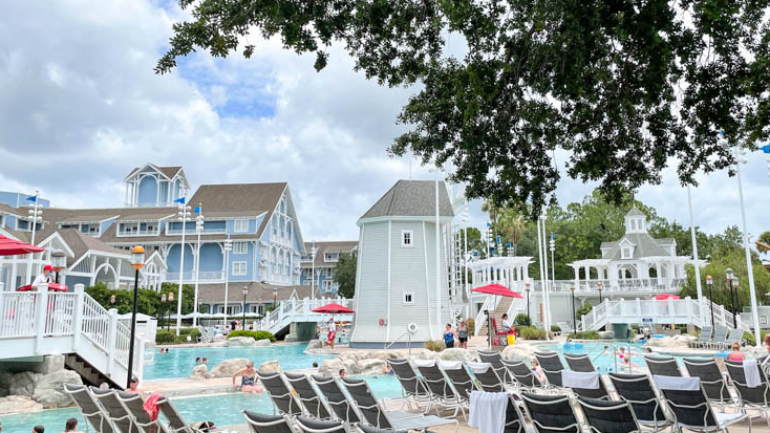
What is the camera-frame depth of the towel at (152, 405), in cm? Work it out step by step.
Edges: (155, 392), (150, 420)
Actual span across the line of sight ~ 35.0 cm
Apparent span = sqrt((155 - 150)**2 + (420 - 392)**2) = 28 px
Focal length ~ 620 px
Distance = focal length * actual span / apparent span = 620 * 35.0 / 28 = 775.0 cm
